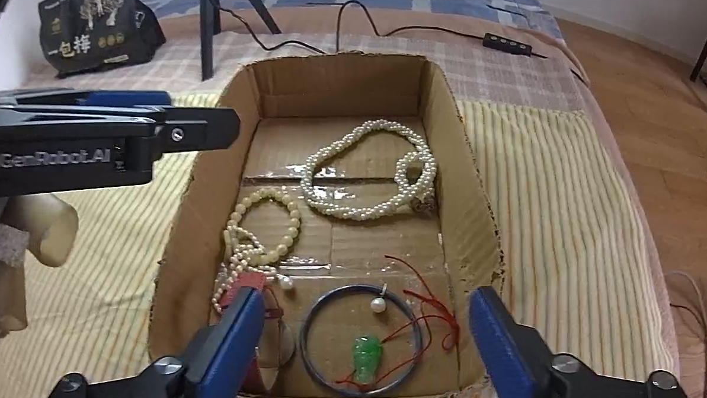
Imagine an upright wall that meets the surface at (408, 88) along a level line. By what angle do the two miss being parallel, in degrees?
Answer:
9
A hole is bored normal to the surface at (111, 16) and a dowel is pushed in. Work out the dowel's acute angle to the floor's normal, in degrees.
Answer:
71
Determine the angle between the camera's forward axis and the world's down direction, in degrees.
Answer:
39
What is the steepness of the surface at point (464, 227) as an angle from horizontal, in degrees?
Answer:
76
